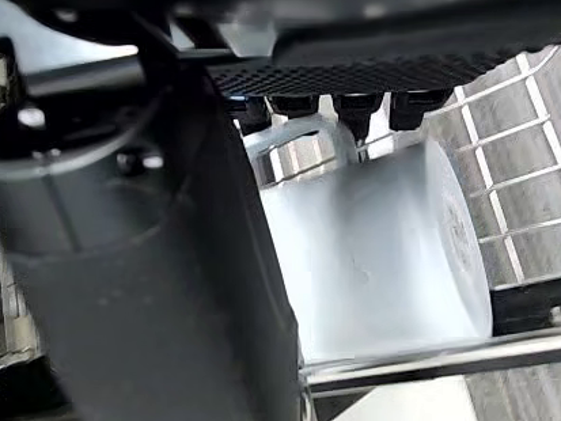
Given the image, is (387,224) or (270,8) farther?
(387,224)

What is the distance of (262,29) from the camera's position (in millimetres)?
54

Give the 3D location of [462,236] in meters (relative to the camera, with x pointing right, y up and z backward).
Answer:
(0.063, -0.009, -0.136)

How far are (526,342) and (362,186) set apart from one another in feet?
0.268

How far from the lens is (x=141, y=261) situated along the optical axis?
0.169 ft

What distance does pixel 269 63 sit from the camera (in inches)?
2.47

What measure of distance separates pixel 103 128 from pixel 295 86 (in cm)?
4.5

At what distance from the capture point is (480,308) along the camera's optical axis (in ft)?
0.435

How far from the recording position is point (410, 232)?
0.419ft

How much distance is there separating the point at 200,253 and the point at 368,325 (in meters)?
0.098

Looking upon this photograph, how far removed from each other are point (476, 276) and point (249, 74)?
0.353ft

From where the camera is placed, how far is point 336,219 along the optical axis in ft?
0.457

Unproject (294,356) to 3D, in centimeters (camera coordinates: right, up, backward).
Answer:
(0.3, -2.9, -8.0)

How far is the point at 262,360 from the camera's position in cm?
6.6

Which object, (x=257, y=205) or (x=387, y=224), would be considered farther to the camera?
(x=387, y=224)

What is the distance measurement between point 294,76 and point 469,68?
0.034 meters

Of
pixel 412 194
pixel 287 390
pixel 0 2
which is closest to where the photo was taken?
pixel 0 2

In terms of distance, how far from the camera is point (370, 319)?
0.450 feet

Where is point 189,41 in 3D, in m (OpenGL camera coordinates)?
(-0.012, 0.023, -0.056)

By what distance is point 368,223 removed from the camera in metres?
0.135

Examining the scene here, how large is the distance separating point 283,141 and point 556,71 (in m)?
0.532

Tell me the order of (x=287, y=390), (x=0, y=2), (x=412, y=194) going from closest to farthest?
(x=0, y=2), (x=287, y=390), (x=412, y=194)

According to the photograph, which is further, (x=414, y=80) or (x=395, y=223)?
(x=395, y=223)
